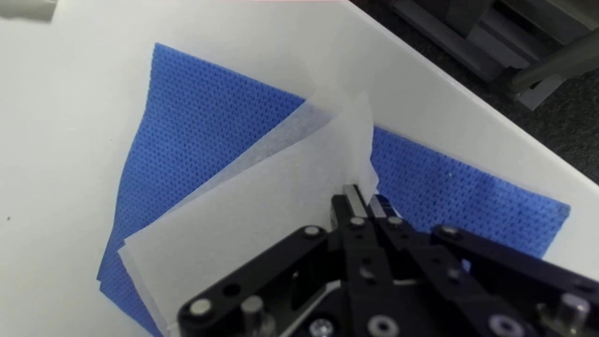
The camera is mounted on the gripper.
Query: The folded white paper towel located at <248, 215> from point <52, 169>, distance?
Result: 179 mm
Query: Range to point <471, 187>?
Result: 163 mm
Query: Which would the camera see as farther away: the folded white paper towel located at <248, 215> or point <52, 169>?
Result: point <52, 169>
